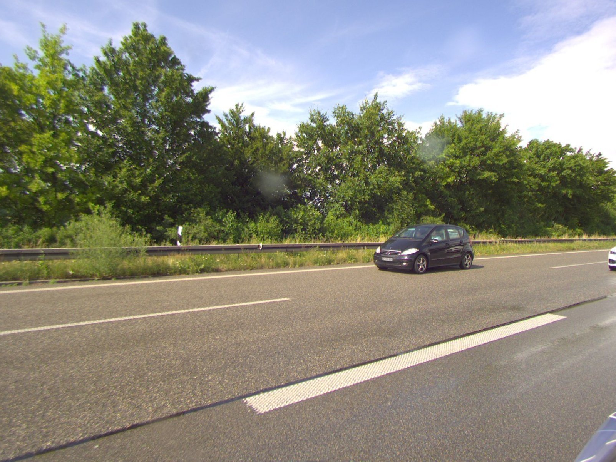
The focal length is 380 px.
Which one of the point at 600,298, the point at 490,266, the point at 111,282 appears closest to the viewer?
the point at 600,298

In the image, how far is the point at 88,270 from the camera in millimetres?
10255

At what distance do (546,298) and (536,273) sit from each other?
15.4ft

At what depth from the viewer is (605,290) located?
29.2 feet

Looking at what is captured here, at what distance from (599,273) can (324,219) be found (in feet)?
36.5

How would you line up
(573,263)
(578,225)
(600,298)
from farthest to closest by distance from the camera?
(578,225)
(573,263)
(600,298)

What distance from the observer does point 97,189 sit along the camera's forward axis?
13842 millimetres

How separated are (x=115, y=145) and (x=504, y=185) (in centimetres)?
2694

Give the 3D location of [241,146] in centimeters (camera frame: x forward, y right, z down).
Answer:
(2126, -368, -455)

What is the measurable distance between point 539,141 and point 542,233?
8.10 metres

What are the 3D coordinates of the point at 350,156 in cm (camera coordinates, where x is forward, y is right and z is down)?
(2261, 251, -424)

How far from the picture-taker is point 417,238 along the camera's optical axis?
12311mm

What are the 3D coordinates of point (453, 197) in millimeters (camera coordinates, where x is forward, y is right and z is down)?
(26365, 10133, -2224)

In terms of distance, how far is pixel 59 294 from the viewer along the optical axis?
25.7 feet

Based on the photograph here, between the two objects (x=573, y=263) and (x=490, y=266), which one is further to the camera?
(x=573, y=263)

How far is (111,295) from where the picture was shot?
768 centimetres

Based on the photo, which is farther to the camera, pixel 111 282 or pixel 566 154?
pixel 566 154

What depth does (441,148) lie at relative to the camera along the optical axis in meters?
26.6

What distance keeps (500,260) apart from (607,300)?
9351 mm

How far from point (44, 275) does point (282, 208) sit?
14.4 m

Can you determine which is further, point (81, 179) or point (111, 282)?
point (81, 179)

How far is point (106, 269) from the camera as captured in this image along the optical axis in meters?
10.6

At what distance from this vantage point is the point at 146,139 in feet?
50.6
